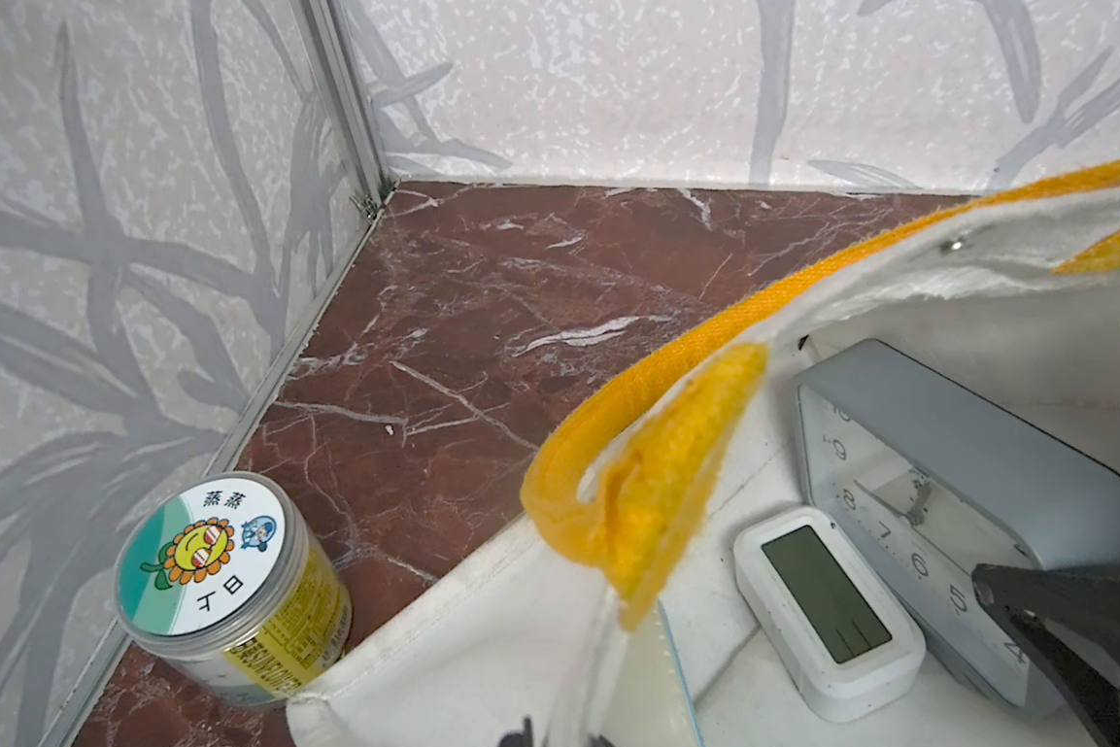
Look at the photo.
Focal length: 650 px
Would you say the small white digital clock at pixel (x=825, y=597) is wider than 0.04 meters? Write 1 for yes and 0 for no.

1

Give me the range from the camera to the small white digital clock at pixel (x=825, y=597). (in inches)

Looks like 12.0 inches.

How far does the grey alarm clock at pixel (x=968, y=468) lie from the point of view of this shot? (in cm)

23.8 centimeters.

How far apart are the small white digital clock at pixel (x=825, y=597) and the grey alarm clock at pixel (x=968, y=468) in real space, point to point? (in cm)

About 9.5 centimeters apart.

